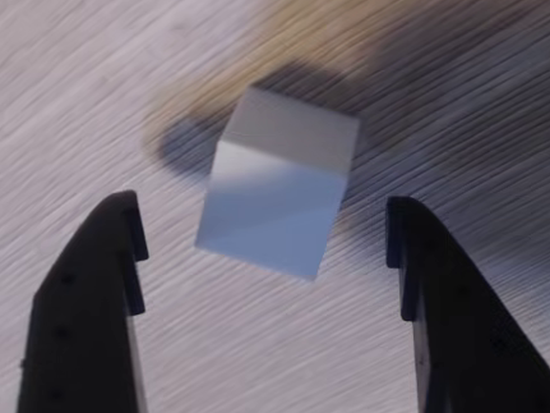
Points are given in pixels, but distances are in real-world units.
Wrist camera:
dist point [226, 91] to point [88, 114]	3.5 centimetres.
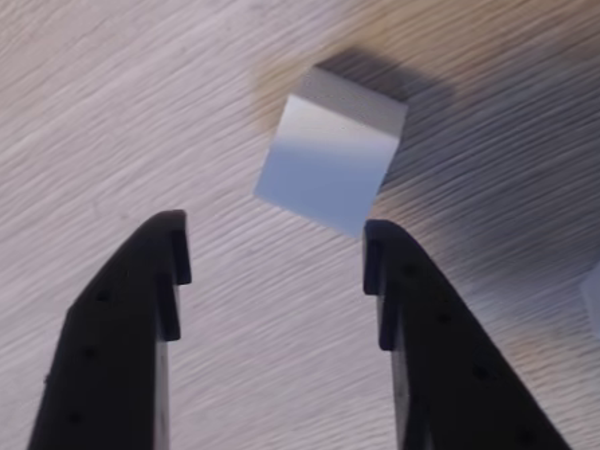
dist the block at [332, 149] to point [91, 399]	6.7 centimetres.
